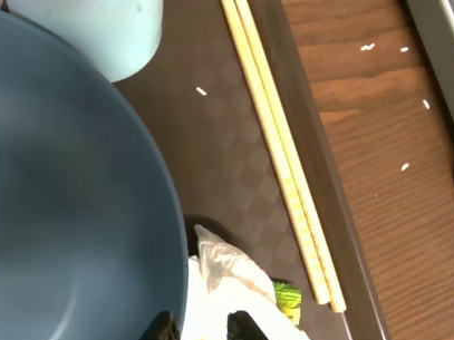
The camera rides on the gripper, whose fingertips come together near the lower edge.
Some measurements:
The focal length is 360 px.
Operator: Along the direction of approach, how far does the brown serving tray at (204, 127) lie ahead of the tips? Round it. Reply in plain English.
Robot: The forward offset of the brown serving tray at (204, 127) from the gripper's fingertips along the gripper's pointing direction is 12 centimeters.
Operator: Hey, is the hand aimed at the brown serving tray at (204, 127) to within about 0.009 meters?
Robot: No.
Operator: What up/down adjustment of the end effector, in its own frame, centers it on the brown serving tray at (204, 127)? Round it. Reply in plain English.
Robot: For the arm to point straight at the brown serving tray at (204, 127), its up/down shift in the gripper frame is 2 centimeters up.
